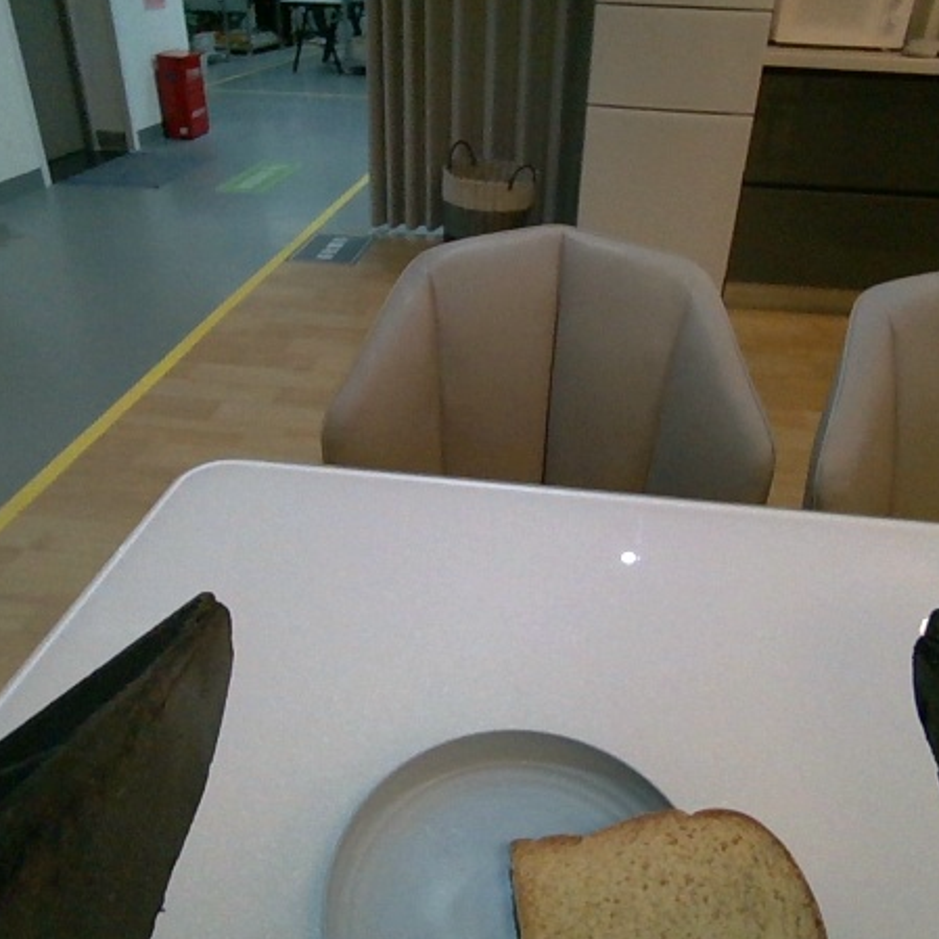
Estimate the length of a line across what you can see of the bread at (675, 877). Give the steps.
True size ≈ 14.3 cm
Edge pixels: (513, 877), (804, 877)
Apparent size = 804 − 513 = 291 px
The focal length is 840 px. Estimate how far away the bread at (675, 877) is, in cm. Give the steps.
Distance = focal length × true size ÷ apparent size = 840 × 14.3 ÷ 291 = 41.3 cm
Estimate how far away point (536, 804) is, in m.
0.487
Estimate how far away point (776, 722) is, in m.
0.554
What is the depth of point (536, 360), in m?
0.924
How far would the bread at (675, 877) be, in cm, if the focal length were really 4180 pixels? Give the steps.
Distance = focal length × true size ÷ apparent size = 4180 × 14.3 ÷ 291 = 205.4 cm
